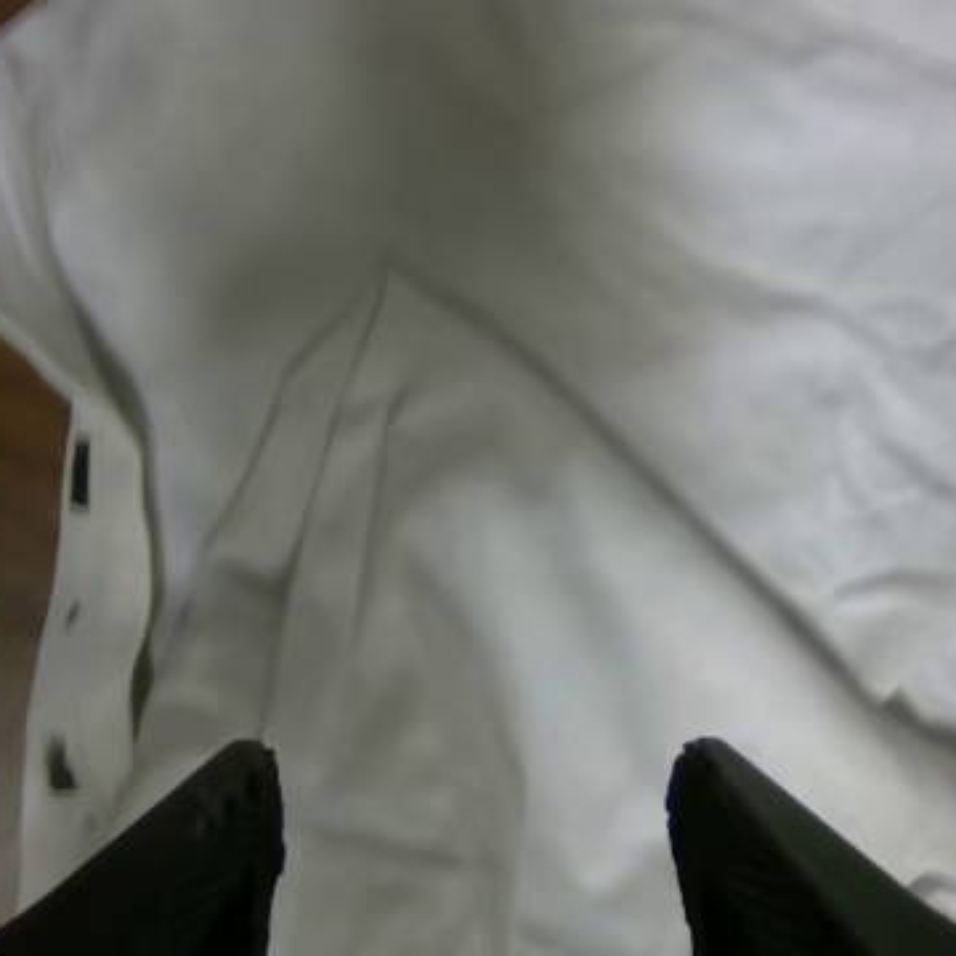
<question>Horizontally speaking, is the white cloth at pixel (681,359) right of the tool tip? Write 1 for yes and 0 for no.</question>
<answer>1</answer>
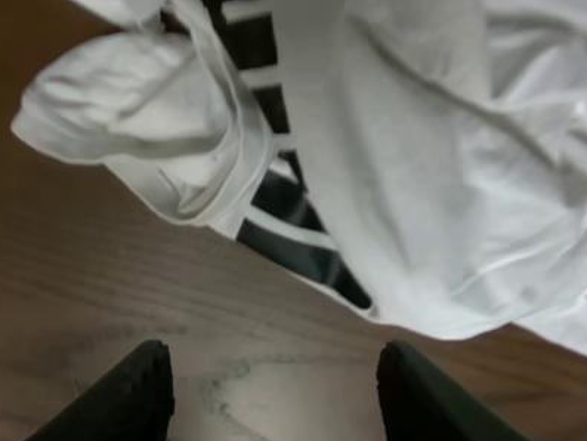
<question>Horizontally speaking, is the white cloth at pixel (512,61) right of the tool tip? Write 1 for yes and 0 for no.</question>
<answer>1</answer>
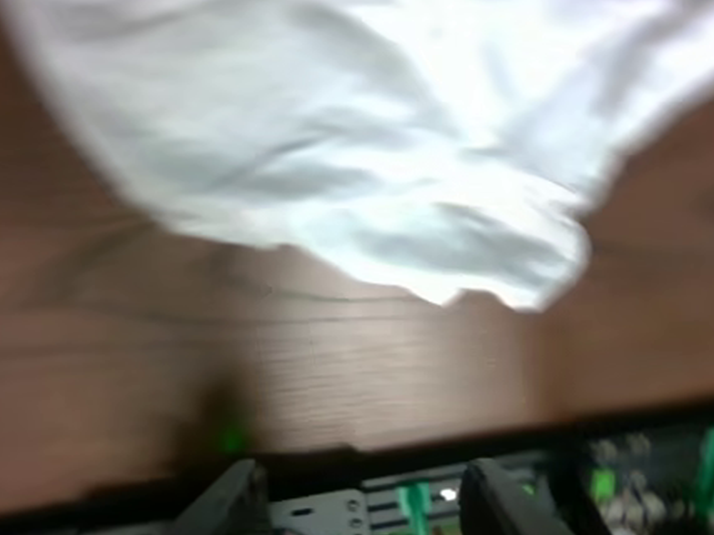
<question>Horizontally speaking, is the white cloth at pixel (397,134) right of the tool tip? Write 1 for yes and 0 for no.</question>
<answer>1</answer>
